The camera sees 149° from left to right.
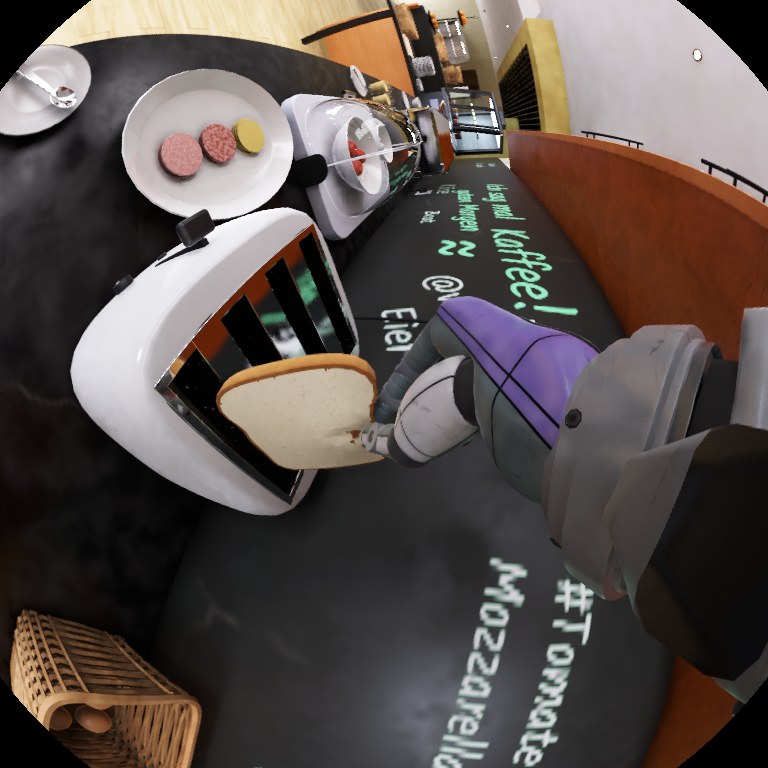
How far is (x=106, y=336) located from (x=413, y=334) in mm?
438

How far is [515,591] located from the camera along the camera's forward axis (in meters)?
0.211

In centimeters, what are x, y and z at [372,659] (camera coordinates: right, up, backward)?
(-1.1, -26.8, -19.3)

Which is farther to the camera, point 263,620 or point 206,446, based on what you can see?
point 263,620

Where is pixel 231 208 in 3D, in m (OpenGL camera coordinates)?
(-0.225, 0.259, -0.334)

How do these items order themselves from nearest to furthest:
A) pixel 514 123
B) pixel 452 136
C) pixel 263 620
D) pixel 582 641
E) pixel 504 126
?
pixel 582 641, pixel 263 620, pixel 452 136, pixel 504 126, pixel 514 123

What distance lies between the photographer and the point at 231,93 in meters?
0.258

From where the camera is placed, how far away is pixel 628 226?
31.1 cm

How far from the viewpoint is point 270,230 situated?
0.217m

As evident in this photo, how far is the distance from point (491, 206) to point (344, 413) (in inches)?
44.18

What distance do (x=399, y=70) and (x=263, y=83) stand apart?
2.835 metres

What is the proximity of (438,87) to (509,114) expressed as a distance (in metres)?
4.260

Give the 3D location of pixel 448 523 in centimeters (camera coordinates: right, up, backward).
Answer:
(6.8, -14.7, -27.8)

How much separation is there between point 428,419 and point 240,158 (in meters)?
0.522

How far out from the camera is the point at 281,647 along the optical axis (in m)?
0.209

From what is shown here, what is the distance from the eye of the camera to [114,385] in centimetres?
12.6

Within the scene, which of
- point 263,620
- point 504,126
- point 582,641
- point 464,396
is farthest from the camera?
point 504,126

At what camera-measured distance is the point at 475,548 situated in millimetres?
253

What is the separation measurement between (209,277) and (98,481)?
10.69 inches

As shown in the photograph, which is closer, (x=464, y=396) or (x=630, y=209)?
(x=464, y=396)

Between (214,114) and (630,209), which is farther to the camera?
(630,209)

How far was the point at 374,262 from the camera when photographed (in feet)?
2.427

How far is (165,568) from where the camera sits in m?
0.264
